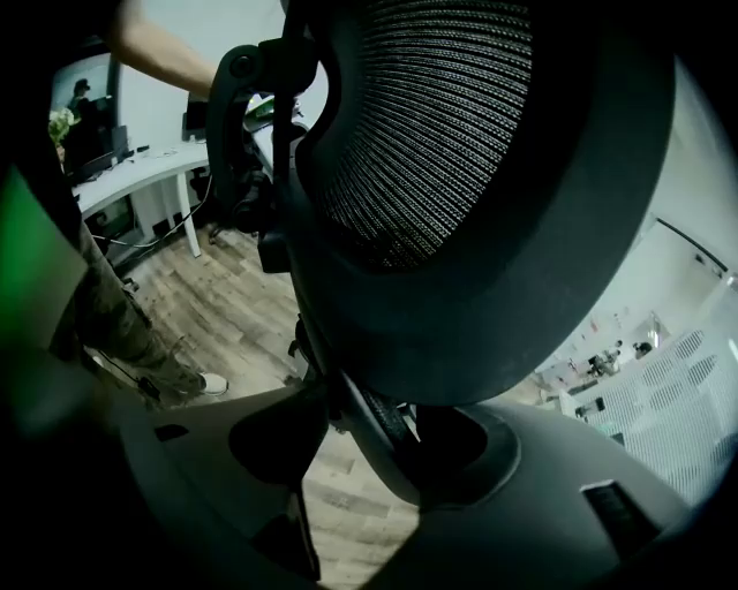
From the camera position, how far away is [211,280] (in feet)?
3.39

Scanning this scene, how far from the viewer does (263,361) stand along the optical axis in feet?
2.95

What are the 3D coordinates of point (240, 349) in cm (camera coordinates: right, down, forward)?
(-78.4, 32.6, 87.4)

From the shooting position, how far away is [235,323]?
0.95 meters

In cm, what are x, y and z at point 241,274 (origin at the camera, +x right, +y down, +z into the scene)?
(-101.7, -16.2, 117.6)

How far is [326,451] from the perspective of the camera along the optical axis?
73.6 cm

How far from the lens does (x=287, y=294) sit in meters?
1.25

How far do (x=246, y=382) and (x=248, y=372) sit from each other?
0.179 feet

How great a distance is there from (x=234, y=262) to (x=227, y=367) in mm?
869

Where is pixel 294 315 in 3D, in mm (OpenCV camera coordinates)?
(-543, 140, 1168)

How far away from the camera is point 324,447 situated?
29.25 inches

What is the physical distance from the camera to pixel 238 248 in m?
1.31

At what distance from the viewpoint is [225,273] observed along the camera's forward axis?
1.12 m

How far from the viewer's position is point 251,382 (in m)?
0.80
